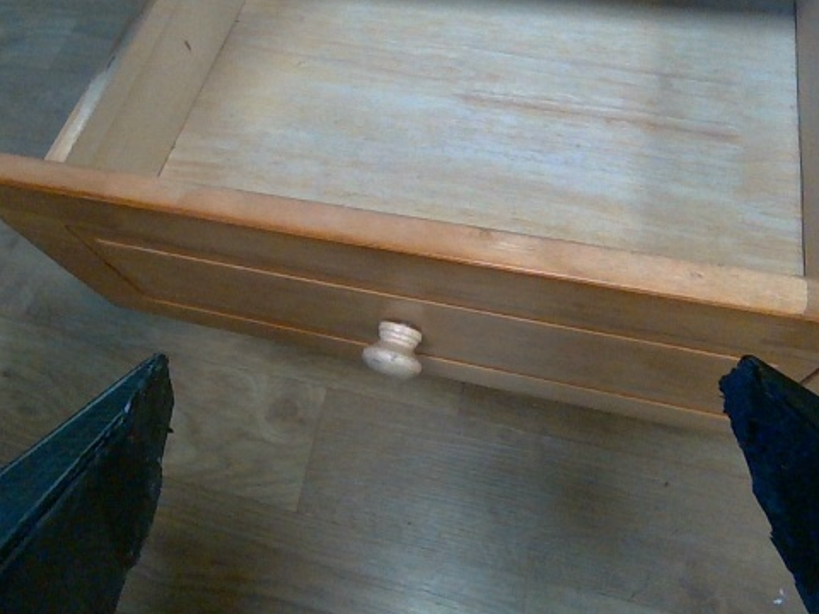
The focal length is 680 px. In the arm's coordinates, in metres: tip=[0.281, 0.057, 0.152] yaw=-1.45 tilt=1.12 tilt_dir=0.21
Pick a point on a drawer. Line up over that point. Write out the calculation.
Drawer: pixel (483, 128)
Going straight down, the gripper lands at: (502, 611)
Offset right in the picture: about 0.013 m (measured in the arm's xy plane; from this camera angle, the point appears left of the landing spot)
Offset up in the picture: about 0.209 m
Picture right, in the arm's axes = (cos(yaw), sin(yaw)) = (cos(-1.45), sin(-1.45)) = (0.121, -0.993)
Picture up, in the arm's axes = (-sin(yaw), cos(yaw)) = (0.993, 0.121)
Move = offset right * picture right + offset up * picture up = 0.013 * (0.121, -0.993) + 0.209 * (0.993, 0.121) = (0.209, 0.012) m
Goal = tip + move = (0.281, 0.057) + (0.209, 0.012) = (0.490, 0.069) m
Distance to move = sqrt(0.209^2 + 0.012^2) = 0.209 m
Lined up to begin with (within 0.02 m)? 0.209 >= 0.02, so no
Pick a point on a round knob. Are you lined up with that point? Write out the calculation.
Round knob: pixel (393, 348)
Going straight down, the gripper lands at: (502, 611)
Offset right in the picture: about -0.031 m
Offset up in the picture: about 0.072 m
Picture right, in the arm's axes = (cos(yaw), sin(yaw)) = (cos(-1.45), sin(-1.45)) = (0.121, -0.993)
Picture up, in the arm's axes = (-sin(yaw), cos(yaw)) = (0.993, 0.121)
Move = offset right * picture right + offset up * picture up = -0.031 * (0.121, -0.993) + 0.072 * (0.993, 0.121) = (0.068, 0.039) m
Goal = tip + move = (0.281, 0.057) + (0.068, 0.039) = (0.349, 0.096) m
Distance to move = sqrt(0.068^2 + 0.039^2) = 0.078 m
Lined up (within 0.02 m)? 0.078 >= 0.02, so no
